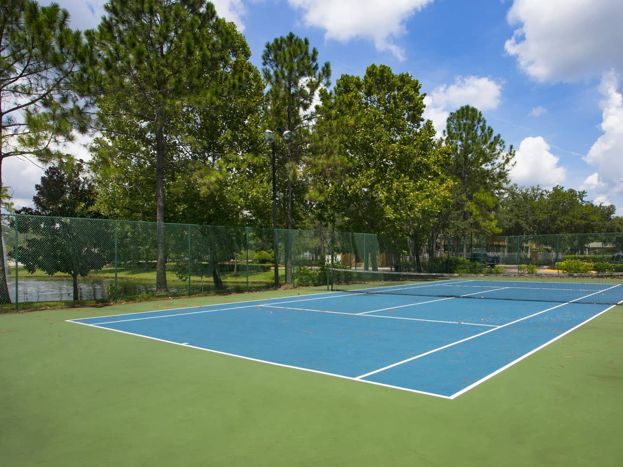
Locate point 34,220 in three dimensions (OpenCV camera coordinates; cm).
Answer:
(-802, -36, 1414)

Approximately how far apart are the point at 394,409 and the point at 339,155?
17.5 metres

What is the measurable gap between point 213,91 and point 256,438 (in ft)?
51.2

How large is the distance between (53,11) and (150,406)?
45.2 feet

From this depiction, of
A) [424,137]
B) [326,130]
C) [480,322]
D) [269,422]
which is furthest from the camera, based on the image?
[424,137]

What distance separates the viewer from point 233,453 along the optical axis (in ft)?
11.7

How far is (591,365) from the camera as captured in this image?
5802 millimetres

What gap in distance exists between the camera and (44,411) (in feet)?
15.7

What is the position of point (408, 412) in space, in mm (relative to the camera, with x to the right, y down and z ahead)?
(956, 1752, 4300)

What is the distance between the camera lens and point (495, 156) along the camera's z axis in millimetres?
33261

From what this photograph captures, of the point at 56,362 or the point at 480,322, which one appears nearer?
the point at 56,362

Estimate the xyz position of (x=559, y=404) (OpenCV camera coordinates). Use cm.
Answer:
(254, 175, 435)

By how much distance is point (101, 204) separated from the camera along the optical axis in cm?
2178

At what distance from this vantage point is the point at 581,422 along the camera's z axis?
3843 millimetres

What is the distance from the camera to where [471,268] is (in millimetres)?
29291

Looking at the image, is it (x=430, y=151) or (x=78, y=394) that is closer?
(x=78, y=394)

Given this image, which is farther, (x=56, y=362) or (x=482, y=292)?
(x=482, y=292)

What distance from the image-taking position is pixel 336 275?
2306cm

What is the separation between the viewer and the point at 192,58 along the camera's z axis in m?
17.5

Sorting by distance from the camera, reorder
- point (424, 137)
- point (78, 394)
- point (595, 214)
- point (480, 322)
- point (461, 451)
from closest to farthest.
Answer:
point (461, 451) → point (78, 394) → point (480, 322) → point (424, 137) → point (595, 214)

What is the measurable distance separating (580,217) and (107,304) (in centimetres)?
5427

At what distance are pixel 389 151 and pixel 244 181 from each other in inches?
335

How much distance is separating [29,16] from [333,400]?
48.0 feet
